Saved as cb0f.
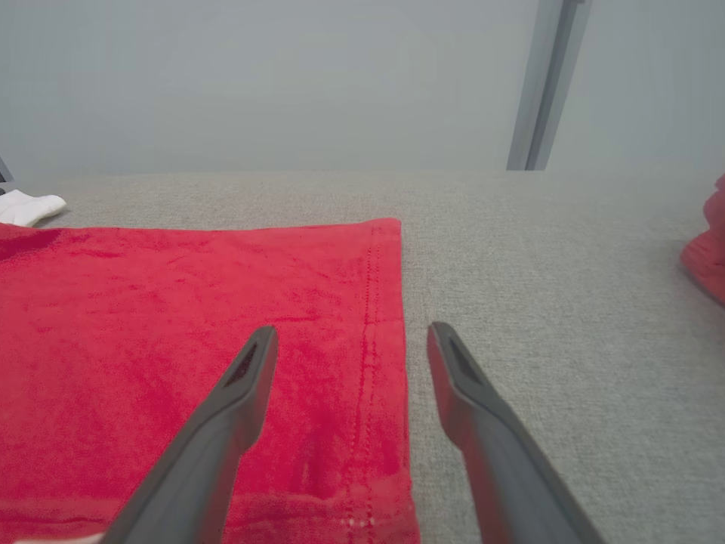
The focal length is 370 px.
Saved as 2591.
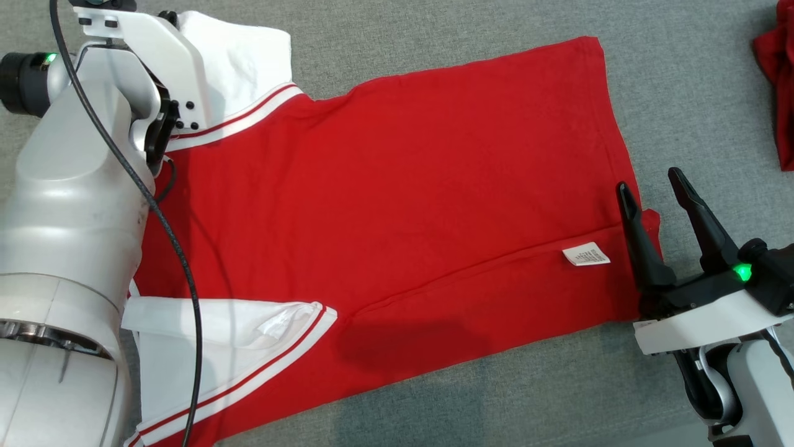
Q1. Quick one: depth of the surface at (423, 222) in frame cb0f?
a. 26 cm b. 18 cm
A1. a

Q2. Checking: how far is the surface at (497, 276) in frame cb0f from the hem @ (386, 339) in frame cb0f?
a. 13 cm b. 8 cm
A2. b

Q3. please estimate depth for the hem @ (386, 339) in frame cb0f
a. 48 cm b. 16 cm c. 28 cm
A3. b

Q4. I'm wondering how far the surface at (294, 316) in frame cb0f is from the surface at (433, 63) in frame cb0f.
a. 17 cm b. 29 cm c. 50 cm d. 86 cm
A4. c

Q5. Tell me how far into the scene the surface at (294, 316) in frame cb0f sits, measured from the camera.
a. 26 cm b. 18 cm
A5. b

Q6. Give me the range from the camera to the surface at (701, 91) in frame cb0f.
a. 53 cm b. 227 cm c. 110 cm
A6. a

